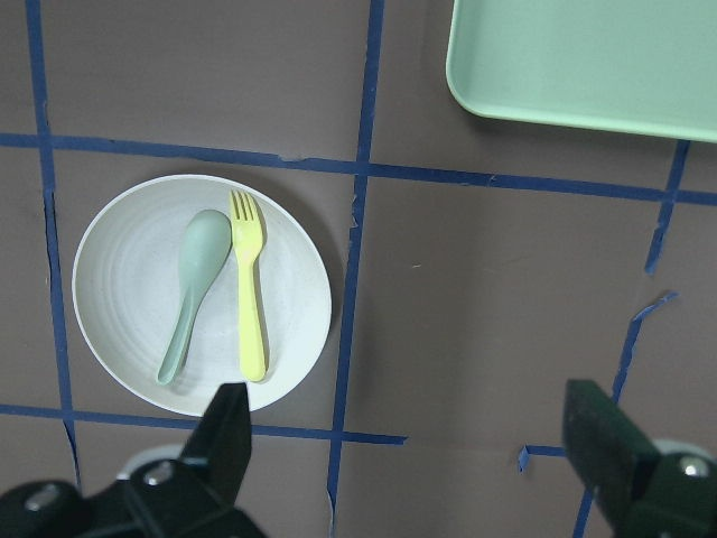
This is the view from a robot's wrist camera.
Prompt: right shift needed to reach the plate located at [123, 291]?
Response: no

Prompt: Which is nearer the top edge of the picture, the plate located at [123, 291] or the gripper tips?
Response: The plate located at [123, 291] is nearer the top of the picture than the gripper tips.

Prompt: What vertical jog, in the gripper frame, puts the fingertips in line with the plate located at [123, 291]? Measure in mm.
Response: The gripper should go 34 mm down.

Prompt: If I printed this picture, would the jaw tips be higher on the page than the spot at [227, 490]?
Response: Yes.

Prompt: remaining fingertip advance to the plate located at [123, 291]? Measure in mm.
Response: 253 mm ahead.

